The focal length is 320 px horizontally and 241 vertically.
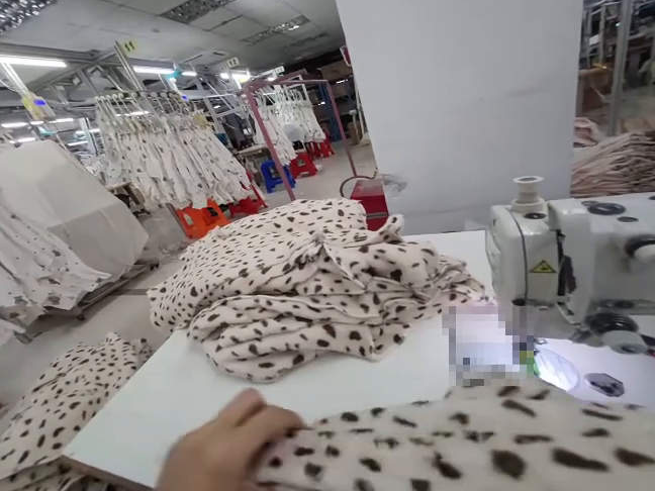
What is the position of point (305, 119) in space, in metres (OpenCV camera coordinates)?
(-0.347, -2.452, 4.477)

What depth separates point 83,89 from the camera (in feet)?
8.767

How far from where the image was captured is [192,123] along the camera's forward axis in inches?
85.89

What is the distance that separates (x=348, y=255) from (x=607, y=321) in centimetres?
21.8

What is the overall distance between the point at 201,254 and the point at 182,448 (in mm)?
398

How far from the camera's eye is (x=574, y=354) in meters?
0.363

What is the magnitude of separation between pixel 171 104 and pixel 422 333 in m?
2.561

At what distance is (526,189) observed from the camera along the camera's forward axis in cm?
24.2

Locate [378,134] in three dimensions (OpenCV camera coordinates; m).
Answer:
(0.155, -0.473, 1.012)

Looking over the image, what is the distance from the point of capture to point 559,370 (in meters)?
0.353

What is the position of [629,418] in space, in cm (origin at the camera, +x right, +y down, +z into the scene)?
(14.3, 10.9, 18.6)

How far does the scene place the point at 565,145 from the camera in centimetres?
105.0

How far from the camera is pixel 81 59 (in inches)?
78.54

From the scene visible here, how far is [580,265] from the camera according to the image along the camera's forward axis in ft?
0.649

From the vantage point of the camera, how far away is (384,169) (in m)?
1.109
